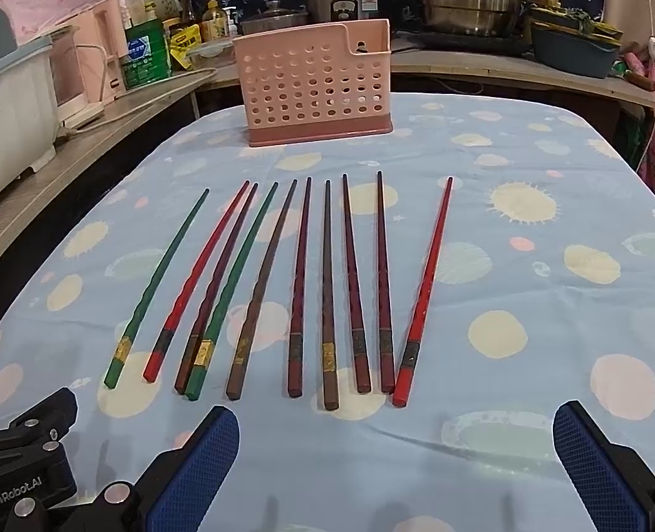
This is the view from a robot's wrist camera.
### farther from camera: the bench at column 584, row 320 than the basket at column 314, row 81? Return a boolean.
False

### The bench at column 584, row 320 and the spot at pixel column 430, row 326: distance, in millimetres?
101 millimetres

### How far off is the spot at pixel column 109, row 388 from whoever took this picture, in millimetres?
221 millimetres

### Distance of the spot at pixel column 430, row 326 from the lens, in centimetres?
22.2 centimetres

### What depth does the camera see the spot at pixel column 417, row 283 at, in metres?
0.251 metres

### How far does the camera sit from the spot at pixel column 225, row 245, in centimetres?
32.2 centimetres

